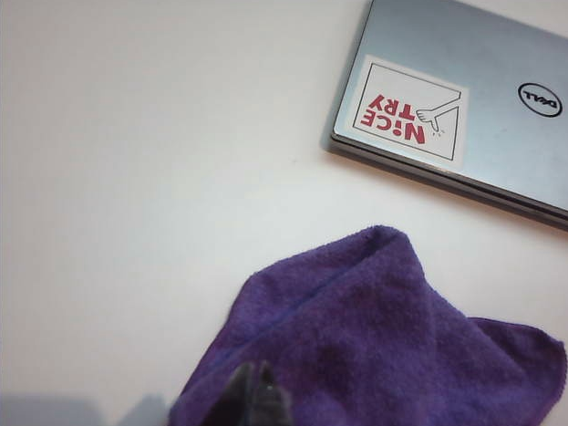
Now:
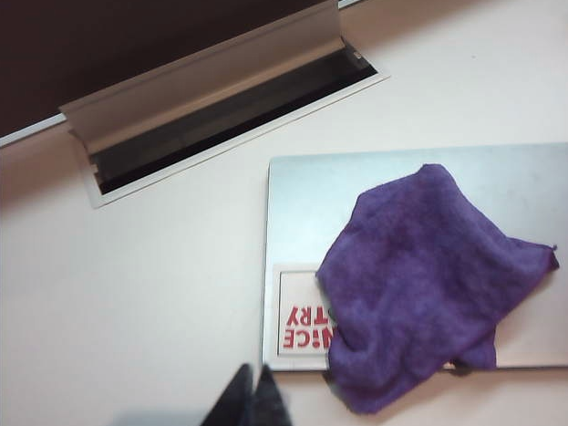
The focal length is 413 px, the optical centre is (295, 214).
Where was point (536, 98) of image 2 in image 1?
out of view
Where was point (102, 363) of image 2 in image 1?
[144, 76]
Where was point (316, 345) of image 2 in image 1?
[397, 133]
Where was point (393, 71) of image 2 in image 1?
out of view
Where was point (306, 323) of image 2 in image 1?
[390, 112]
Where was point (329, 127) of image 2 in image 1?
out of view
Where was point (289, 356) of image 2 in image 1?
[365, 132]
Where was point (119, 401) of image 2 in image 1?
[154, 114]
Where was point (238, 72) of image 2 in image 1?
out of view
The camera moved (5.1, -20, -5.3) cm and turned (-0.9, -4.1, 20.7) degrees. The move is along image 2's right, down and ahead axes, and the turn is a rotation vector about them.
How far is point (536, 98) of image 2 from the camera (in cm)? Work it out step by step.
In image 1: out of view, so can't triangulate
Depth: about 49.6 cm
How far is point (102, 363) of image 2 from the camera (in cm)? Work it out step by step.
In image 1: (144, 76)
Lens distortion: small
Without the rotation = (144, 76) rotated by (0.9, 4.1, -20.7) degrees = (137, 129)
Shift in y = 129 - 363 = -234 px
Pixels from centre = 129 - 214 = -85 px
Depth = (focal length * move down - pixels from centre * move ahead) / shift = (413 * (-20) - (-85) * (-5.3)) / (-234) = (-8260 - 450.5) / (-234) = -8710.5 / (-234) = 37.2 cm
